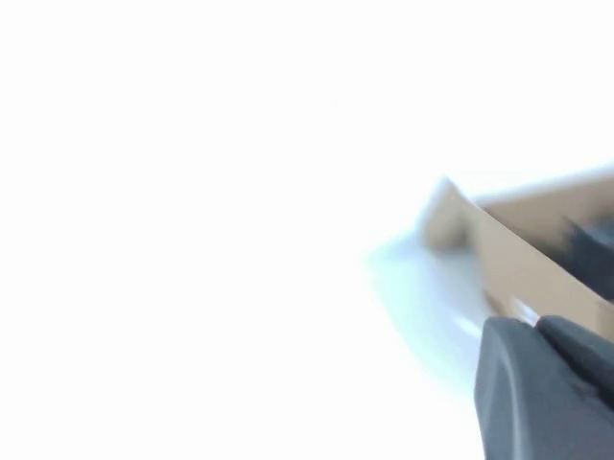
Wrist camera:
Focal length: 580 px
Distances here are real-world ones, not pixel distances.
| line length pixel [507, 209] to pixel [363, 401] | 24.1 cm. |
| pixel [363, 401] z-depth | 52.3 cm. |
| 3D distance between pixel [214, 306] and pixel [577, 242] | 41.4 cm. |
